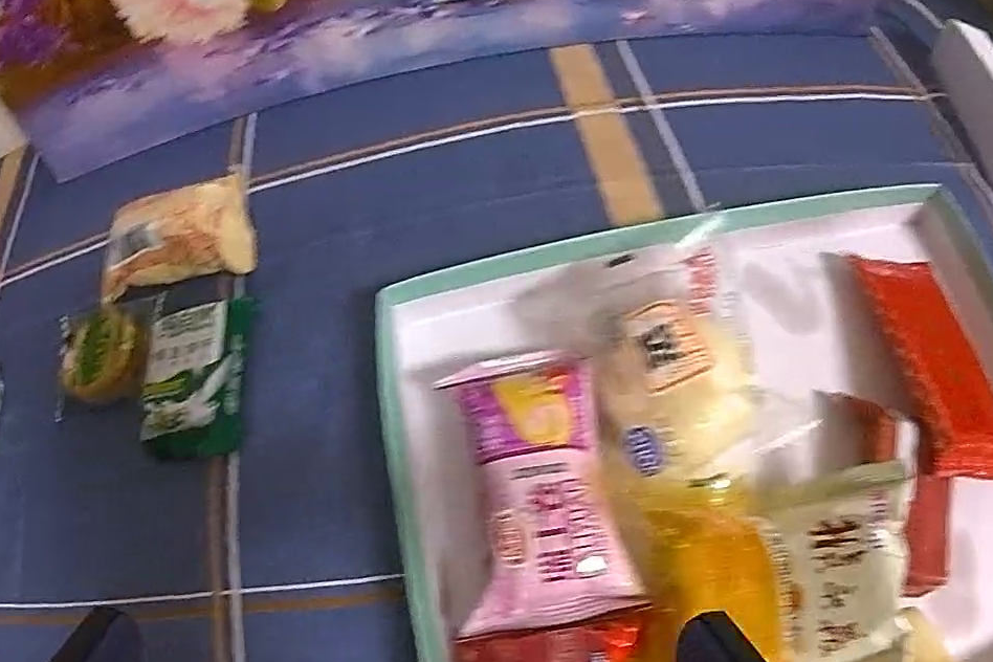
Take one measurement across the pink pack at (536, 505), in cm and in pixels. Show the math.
Real size ≈ 10.0 cm
Endpoints: (515, 357), (553, 625)
Apparent size = √((553 - 515)² + (625 - 357)²) = 271 px
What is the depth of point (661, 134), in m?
0.298
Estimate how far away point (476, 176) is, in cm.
31.3
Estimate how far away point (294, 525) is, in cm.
27.2
